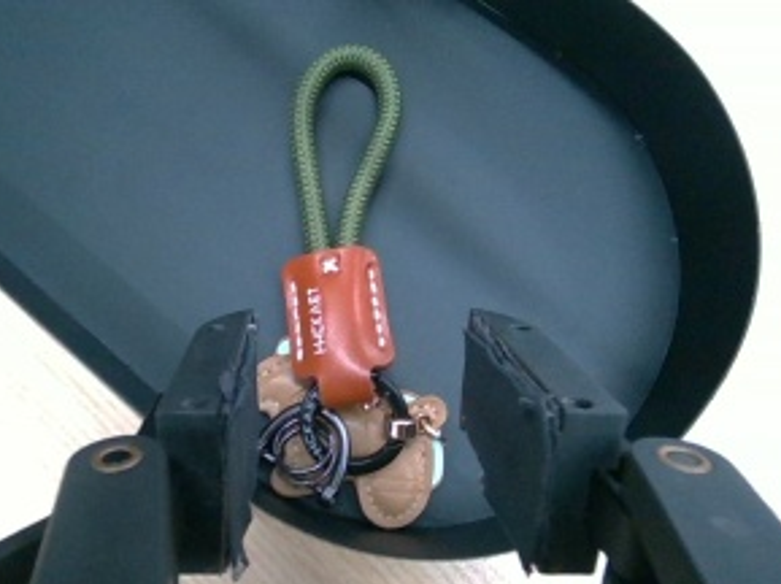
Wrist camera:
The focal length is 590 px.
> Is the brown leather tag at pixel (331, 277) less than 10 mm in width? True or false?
false
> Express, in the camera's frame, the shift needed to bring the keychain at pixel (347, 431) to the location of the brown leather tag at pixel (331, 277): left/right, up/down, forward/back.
4 mm left, 39 mm up, 4 mm forward
